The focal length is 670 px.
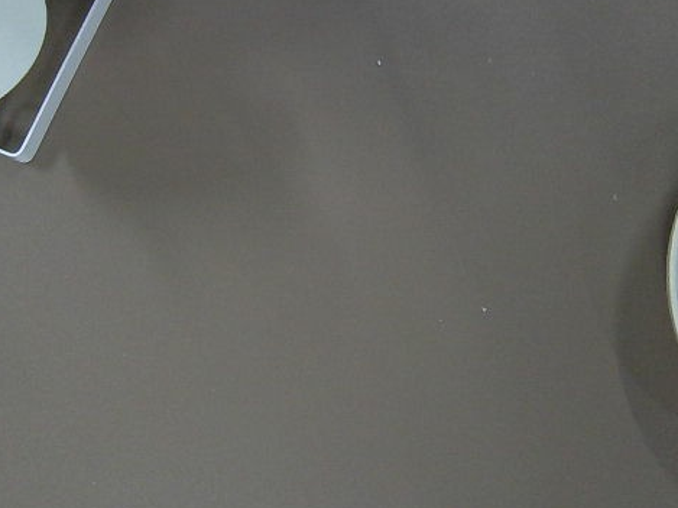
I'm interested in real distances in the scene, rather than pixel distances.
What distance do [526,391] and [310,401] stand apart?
0.110 meters

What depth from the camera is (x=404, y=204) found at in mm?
347

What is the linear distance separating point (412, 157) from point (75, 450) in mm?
221

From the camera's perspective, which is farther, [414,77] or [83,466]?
[414,77]

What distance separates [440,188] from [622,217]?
0.098 meters

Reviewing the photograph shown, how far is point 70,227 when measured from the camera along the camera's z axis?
0.335 metres

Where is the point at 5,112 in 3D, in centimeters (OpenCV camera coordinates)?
(-16.8, -7.1, 33.4)

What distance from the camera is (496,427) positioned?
13.41 inches

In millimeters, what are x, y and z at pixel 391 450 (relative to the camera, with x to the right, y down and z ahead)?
(26, 97, 336)

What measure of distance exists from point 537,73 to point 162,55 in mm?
198

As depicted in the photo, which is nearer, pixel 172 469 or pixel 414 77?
pixel 172 469

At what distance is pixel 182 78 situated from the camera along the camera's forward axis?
345 millimetres

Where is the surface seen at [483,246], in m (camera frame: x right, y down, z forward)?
(0.075, -0.004, 0.348)

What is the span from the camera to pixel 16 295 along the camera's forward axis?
330 millimetres

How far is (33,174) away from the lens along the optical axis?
1.102 feet

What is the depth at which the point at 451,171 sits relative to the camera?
1.151 feet

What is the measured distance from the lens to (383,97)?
13.84 inches

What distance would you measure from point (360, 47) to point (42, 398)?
239 mm

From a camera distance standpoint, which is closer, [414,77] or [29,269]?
[29,269]

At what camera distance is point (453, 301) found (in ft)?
1.131

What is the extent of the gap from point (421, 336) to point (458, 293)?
2.9cm
